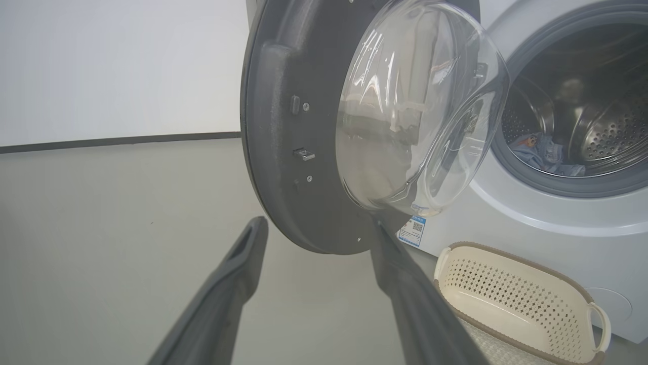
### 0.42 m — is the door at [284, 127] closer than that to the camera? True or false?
True.

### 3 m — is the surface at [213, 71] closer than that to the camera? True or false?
True.

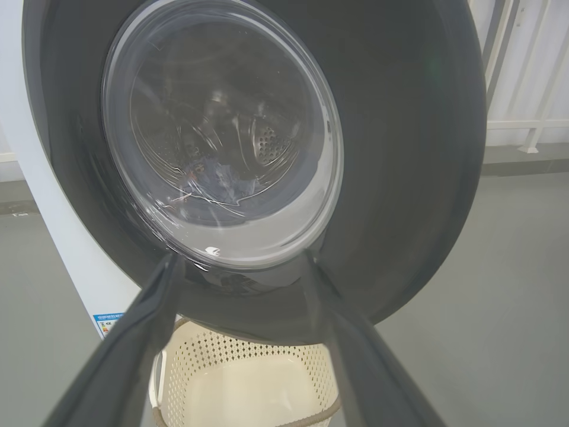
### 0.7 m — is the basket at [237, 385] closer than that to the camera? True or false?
True.

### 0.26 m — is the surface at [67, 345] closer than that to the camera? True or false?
False.

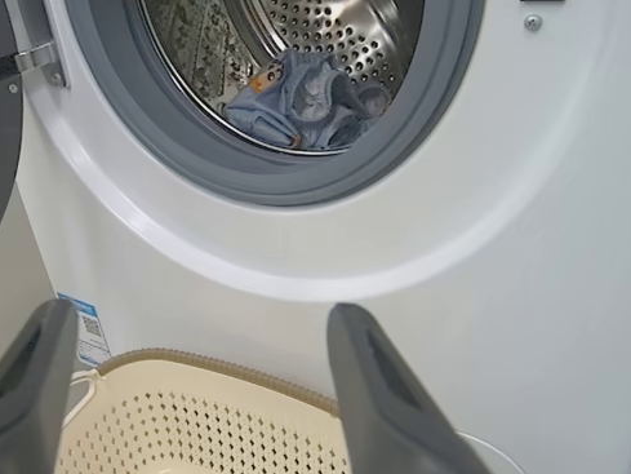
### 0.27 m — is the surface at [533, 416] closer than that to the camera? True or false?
False.

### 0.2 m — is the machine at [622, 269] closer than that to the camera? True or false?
False.

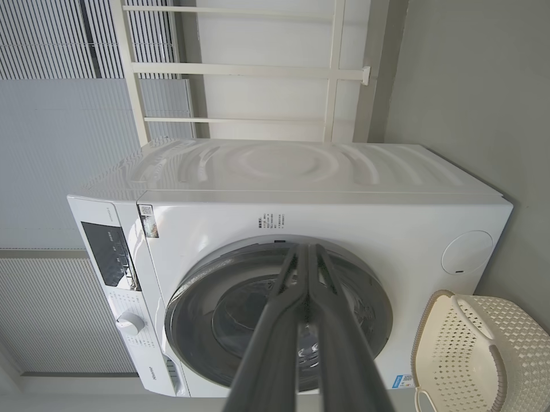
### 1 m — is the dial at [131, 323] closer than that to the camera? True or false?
True.

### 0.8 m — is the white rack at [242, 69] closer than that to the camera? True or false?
False.

